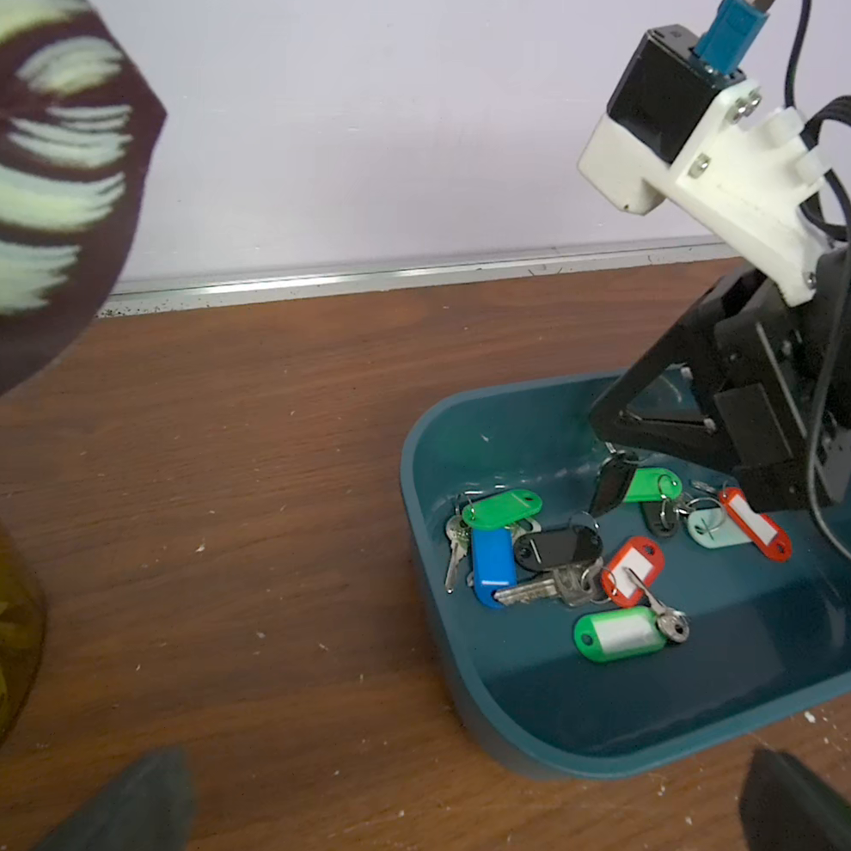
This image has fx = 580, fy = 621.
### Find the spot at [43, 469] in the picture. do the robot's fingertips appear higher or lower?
lower

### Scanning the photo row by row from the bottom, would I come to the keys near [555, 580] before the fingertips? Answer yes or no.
no

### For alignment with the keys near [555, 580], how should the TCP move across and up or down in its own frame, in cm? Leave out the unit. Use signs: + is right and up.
(5.2, -11.1)

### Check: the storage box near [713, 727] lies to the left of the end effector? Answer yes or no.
no

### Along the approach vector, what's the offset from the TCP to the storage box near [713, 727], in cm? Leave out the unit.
7.7

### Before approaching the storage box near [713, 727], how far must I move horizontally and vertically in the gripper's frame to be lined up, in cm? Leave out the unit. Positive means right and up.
(9.2, -9.2)

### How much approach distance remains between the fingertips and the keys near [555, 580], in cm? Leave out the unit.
17.1

